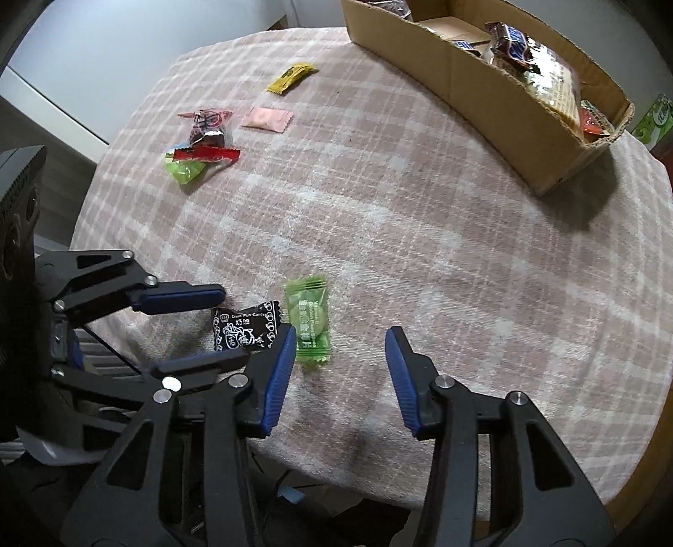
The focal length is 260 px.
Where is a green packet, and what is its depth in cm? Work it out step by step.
Pixel: (307, 293)
Edges: (305, 277), (313, 363)
Span in pixels = √((313 - 305)² + (363 - 277)²) = 86 px
Physical span ≈ 4.9 cm
Distance from the camera = focal length · physical span / span in pixels = 260 · 4.9 / 86 = 14.8 cm
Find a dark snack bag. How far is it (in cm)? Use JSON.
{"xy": [253, 327], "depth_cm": 14.3}
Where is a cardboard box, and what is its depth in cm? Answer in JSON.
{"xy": [531, 137], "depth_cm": 10.6}
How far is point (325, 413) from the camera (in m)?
0.131
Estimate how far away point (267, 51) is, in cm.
22.7
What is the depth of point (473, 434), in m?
0.050
